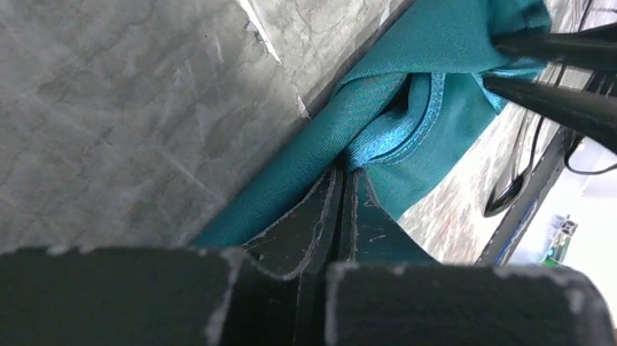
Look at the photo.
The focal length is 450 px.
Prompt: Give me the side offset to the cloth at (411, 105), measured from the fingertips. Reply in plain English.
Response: Lining my fingers up with the cloth at (411, 105) takes a sideways move of 0.021 m to the right.

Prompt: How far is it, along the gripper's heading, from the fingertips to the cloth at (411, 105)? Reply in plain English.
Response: For the fingertips to be even with the cloth at (411, 105), the arm must advance 0.017 m.

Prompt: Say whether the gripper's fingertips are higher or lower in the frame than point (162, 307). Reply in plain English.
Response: The gripper's fingertips are higher in the frame.

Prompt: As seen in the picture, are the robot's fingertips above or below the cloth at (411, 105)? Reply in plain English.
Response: The robot's fingertips appear below the cloth at (411, 105) in the picture.

